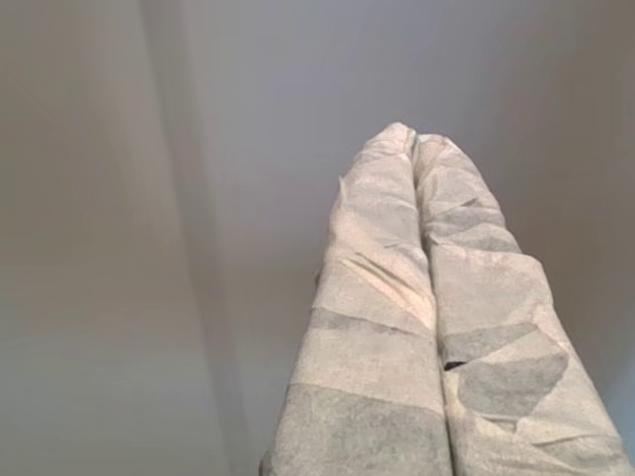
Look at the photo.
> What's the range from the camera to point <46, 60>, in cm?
42.9 cm
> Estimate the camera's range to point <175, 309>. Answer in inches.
22.4 in
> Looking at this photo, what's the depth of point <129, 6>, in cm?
40.9 cm
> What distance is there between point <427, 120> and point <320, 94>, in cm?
7.3 cm
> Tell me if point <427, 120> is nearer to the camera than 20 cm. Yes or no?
No
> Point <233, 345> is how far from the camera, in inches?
23.7 in
